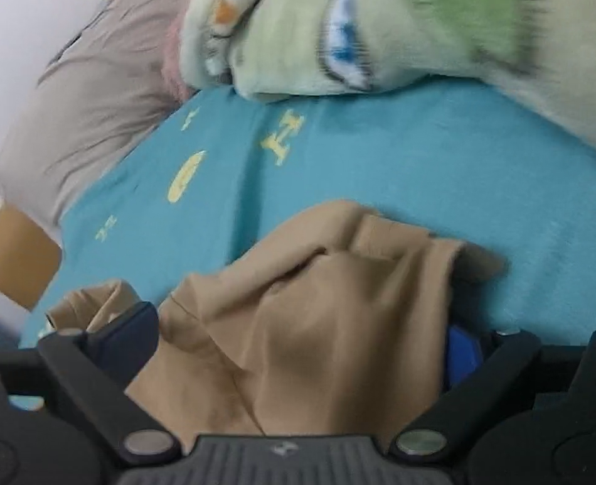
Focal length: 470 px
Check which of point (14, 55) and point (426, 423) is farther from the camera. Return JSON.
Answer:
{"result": "point (14, 55)"}
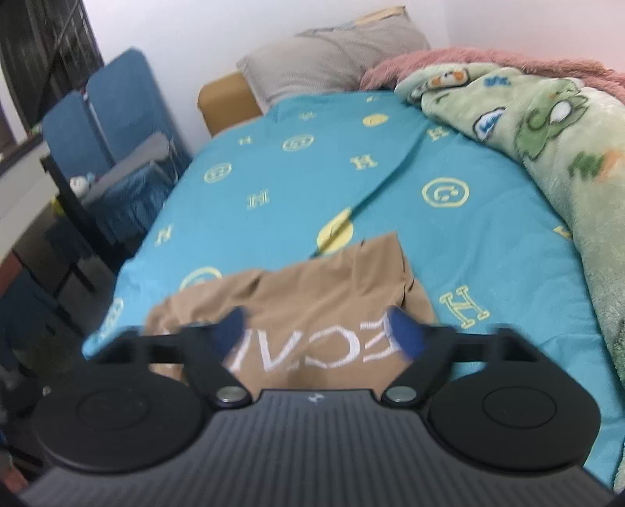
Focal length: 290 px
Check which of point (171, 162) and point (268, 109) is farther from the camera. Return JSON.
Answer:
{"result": "point (171, 162)"}
